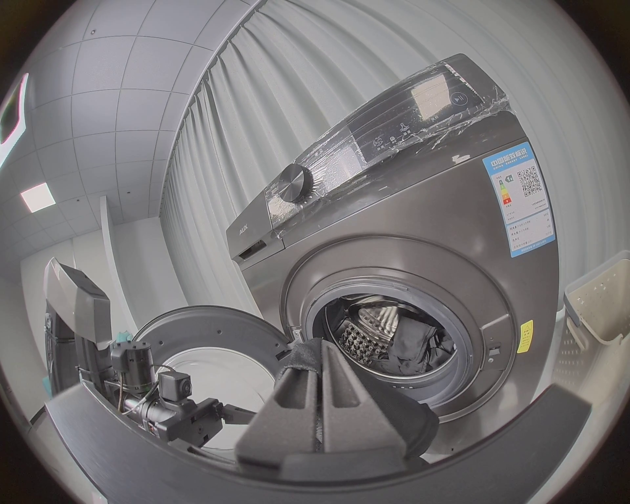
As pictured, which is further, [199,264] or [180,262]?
[180,262]

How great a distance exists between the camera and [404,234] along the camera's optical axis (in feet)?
0.625

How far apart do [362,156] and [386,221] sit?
3.31 inches

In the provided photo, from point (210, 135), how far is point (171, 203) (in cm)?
196.7

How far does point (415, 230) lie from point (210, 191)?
1.693 m

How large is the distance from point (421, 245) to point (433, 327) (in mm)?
354

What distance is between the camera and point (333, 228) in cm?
24.1

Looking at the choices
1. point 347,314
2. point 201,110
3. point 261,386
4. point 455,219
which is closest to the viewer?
point 455,219

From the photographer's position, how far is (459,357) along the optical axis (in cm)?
18.1

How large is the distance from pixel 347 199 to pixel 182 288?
4219 millimetres

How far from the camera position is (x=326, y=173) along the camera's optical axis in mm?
218

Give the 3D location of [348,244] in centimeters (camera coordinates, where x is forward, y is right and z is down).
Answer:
(24.5, 4.8, -1.1)

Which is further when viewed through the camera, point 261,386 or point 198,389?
point 261,386

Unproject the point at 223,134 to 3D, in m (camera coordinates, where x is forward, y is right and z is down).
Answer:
(1.115, -0.754, -0.955)

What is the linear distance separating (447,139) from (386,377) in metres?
0.494

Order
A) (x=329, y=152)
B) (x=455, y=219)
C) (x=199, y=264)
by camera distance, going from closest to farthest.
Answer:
(x=455, y=219) → (x=329, y=152) → (x=199, y=264)

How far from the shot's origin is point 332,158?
0.210 metres

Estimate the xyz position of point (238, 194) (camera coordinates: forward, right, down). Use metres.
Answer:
(1.145, -0.562, -0.418)

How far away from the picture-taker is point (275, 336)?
35.6 cm

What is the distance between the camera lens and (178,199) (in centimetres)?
210.7

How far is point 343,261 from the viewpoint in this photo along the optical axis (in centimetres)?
26.1

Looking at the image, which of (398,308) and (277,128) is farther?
(277,128)

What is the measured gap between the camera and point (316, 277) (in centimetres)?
30.5
